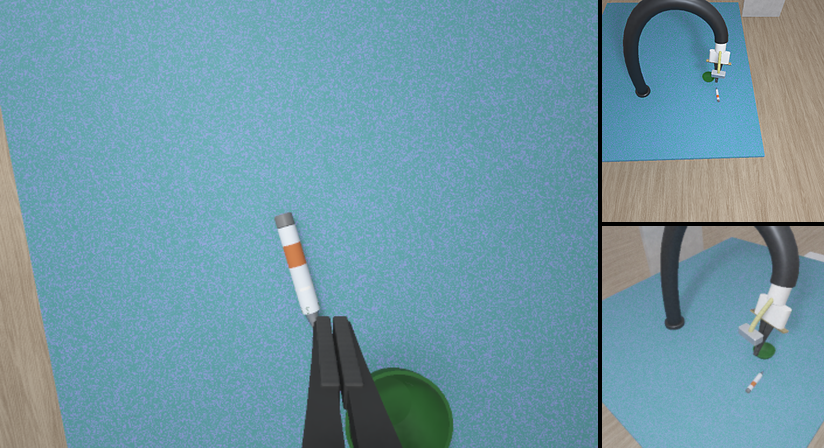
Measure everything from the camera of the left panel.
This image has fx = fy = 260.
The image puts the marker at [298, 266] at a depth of 217 mm.
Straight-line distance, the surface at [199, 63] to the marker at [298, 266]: 202 mm.
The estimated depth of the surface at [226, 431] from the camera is 232 mm.
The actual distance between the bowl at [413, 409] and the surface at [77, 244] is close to 330 mm.
